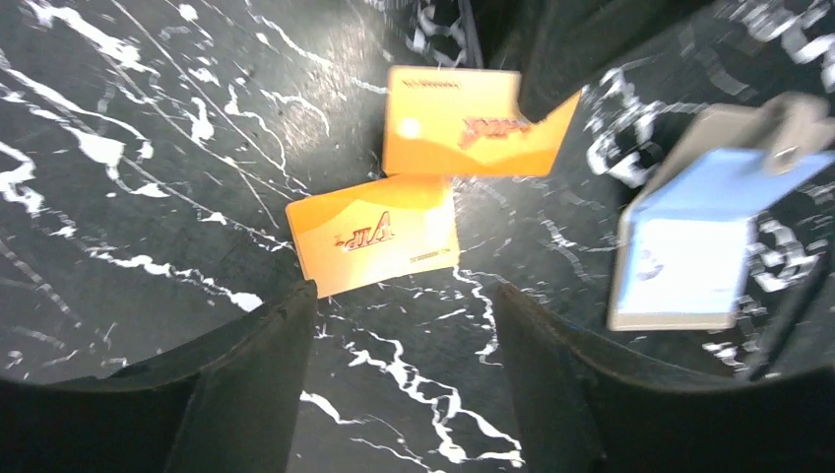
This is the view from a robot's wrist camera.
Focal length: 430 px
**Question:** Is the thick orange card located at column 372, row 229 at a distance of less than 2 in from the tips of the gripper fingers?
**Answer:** No

